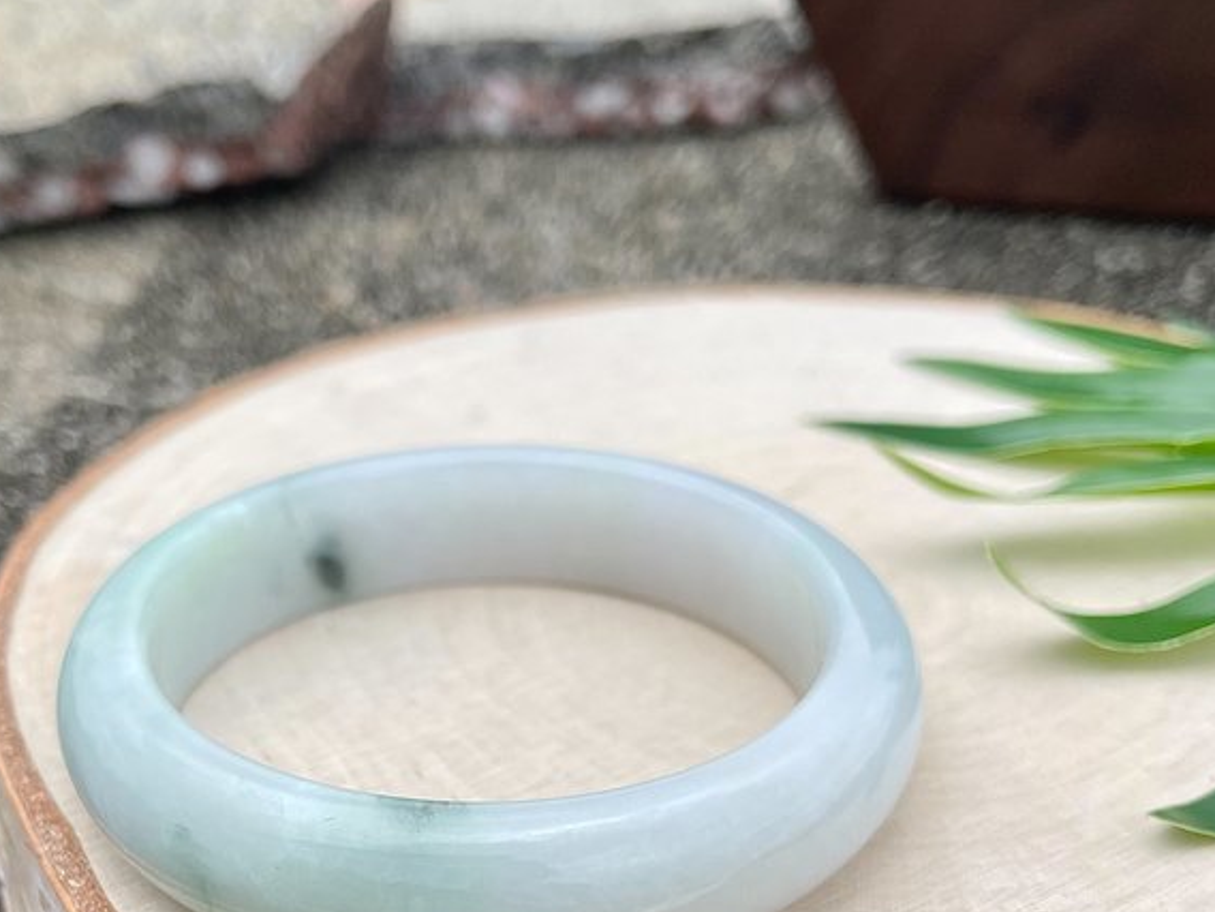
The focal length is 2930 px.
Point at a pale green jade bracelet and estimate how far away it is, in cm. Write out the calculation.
Pixel: (488, 850)
Opposite edges: (58, 720), (914, 713)
Size in the image = sqrt((914 - 58)^2 + (720 - 713)^2) = 856 px
Physical size: about 7.4 cm
Distance = focal length * physical size / size in the image = 2930 * 7.4 / 856 = 25.3 cm
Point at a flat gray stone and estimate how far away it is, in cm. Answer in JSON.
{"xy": [576, 18], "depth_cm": 43.9}
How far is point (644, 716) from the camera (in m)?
0.271
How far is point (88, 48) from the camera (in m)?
0.402
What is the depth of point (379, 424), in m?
0.303
